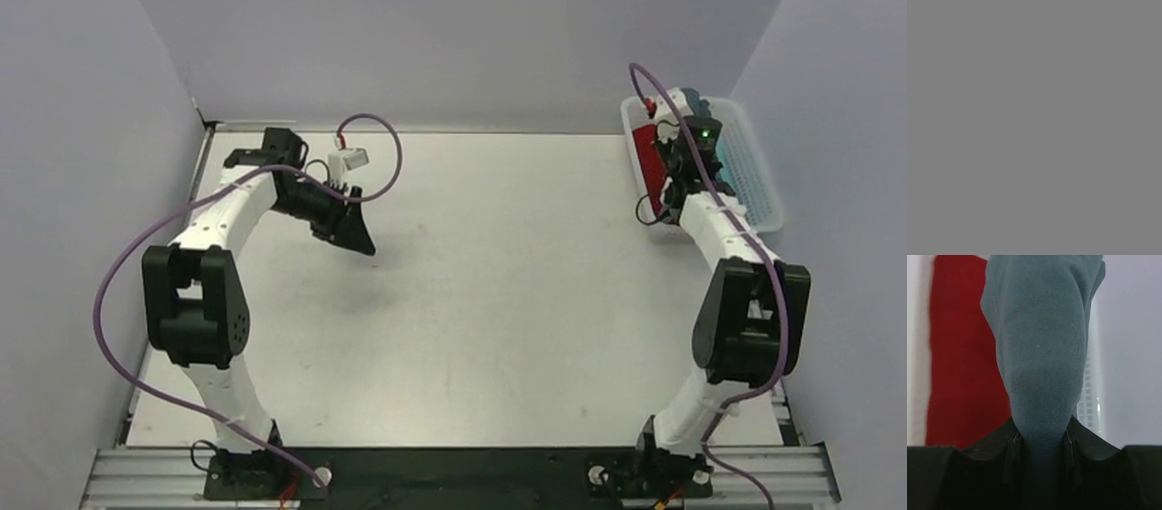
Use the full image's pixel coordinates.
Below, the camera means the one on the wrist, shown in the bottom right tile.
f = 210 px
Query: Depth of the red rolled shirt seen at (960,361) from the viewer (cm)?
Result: 23.2
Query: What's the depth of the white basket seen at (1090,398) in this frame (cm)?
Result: 32.1
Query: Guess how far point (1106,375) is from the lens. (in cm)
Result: 31.3
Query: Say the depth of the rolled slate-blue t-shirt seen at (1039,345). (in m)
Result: 0.102
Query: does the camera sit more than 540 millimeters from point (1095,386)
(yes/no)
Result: no
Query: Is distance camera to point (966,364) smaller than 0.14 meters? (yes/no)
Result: no
